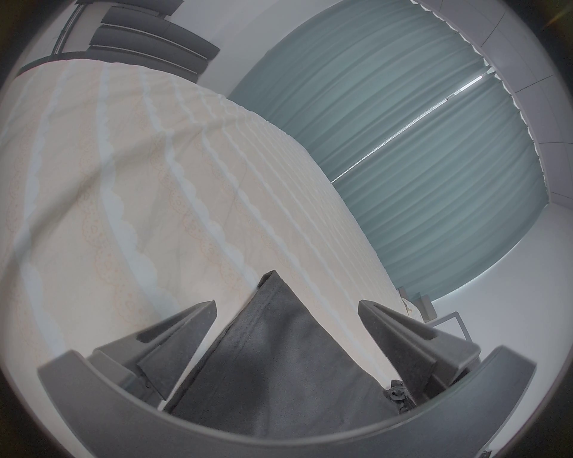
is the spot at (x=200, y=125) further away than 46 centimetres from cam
no
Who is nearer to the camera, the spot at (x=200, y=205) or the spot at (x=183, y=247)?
spot at (x=183, y=247)
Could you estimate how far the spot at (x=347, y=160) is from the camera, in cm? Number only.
125.6
